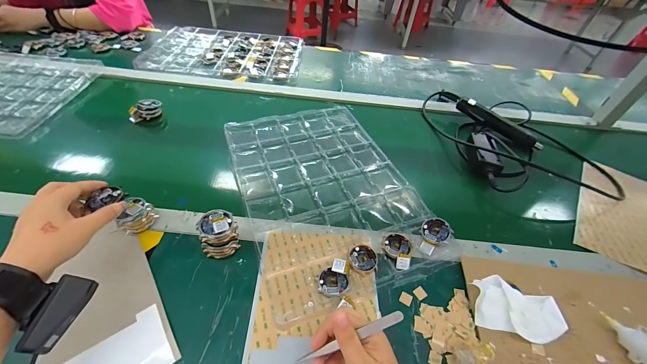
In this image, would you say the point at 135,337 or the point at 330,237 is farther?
the point at 330,237

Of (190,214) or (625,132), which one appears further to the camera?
(625,132)

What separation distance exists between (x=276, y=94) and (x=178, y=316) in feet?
1.852

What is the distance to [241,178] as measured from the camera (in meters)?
0.521

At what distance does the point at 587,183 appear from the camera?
601mm

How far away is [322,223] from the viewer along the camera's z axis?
1.523ft

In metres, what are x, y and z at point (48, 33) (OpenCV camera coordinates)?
(-0.869, -0.471, 0.873)

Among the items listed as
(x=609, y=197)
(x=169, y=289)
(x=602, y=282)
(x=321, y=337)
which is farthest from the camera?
(x=609, y=197)

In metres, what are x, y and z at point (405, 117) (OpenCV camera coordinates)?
(0.208, -0.165, 0.700)

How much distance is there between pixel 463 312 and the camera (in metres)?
0.376

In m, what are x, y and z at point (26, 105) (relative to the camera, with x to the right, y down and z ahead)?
(-0.662, -0.170, 0.614)

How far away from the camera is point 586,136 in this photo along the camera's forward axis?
79.4cm

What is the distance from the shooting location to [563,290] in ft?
1.368

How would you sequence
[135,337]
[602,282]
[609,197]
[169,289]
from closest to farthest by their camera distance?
[135,337] → [169,289] → [602,282] → [609,197]

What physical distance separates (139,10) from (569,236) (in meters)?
1.438

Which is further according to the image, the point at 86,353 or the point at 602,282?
the point at 602,282

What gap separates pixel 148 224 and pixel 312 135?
360 millimetres

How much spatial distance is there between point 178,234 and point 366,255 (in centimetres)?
29.5

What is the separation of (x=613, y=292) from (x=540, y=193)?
0.661 ft

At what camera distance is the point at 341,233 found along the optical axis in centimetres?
44.9

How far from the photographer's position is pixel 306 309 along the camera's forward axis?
0.367 meters

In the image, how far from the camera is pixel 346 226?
0.467 metres

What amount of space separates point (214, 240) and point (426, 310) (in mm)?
304
